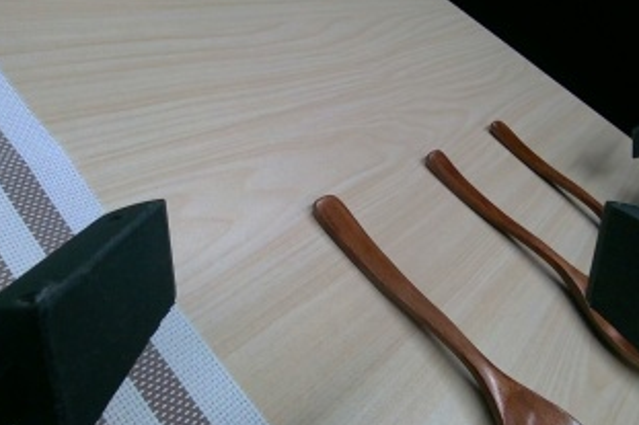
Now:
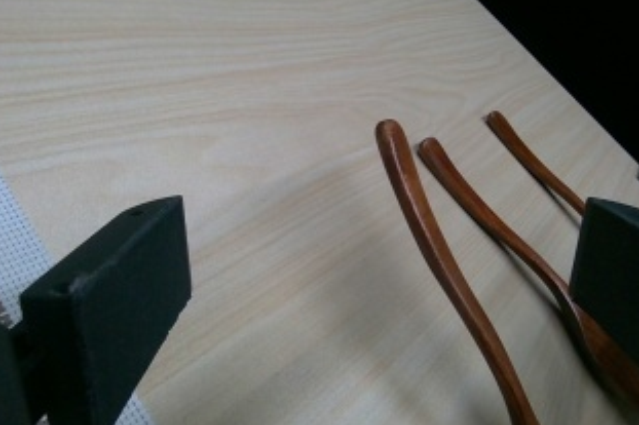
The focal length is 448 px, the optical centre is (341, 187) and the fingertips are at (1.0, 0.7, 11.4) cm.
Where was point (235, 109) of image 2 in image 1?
[268, 145]
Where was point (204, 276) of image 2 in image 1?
[256, 274]
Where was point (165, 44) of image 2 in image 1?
[208, 100]
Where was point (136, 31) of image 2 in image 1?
[185, 93]
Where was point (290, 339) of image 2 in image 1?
[328, 318]
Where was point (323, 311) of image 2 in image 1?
[352, 296]
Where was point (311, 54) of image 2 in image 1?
[326, 92]
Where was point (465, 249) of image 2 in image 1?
[474, 242]
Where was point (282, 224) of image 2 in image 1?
[314, 231]
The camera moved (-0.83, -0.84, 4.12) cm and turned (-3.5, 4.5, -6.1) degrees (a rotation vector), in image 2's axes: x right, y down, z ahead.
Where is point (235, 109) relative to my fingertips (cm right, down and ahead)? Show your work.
Match in image 1: (268, 145)
Lens distortion: small
Corrected for the turn = (268, 145) rotated by (3.5, -4.5, 6.1) degrees = (237, 107)
Parallax in x = 237 - 235 = 2 px, too small to triangulate
Depth by eye: about 19.6 cm
Right of the camera = (x - centre x) * depth / focal length = (235 - 341) * 19.6 / 448 = -4.6 cm
Down from the camera = (y - centre y) * depth / focal length = (109 - 187) * 19.6 / 448 = -3.4 cm
From the fingertips = (right, down, depth) - fingertips = (-4.6, -3.4, 19.6) - (1.0, 0.7, 11.4) = (-5.6, -4.1, 8.2) cm
Between the fingers? no
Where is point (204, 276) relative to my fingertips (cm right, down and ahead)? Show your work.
Match in image 1: (256, 274)
Lens distortion: small
Corrected for the turn = (256, 274) rotated by (3.5, -4.5, 6.1) degrees = (212, 236)
Parallax in y = 236 - 276 = -40 px
Pixels from centre = 236 - 187 = 49 px
Depth = (focal length * move down - pixels from centre * move ahead) / parallax = (448 * (-0.84) - 49 * 4.12) / (-40) = (-376.32 - 201.88) / (-40) = -578.2 / (-40) = 14.5 cm
Right of the camera = (x - centre x) * depth / focal length = (204 - 341) * 14.5 / 448 = -4.4 cm
Down from the camera = (y - centre y) * depth / focal length = (276 - 187) * 14.5 / 448 = 2.9 cm
From the fingertips = (right, down, depth) - fingertips = (-4.4, 2.9, 14.5) - (1.0, 0.7, 11.4) = (-5.4, 2.2, 3.1) cm
Between the fingers? no
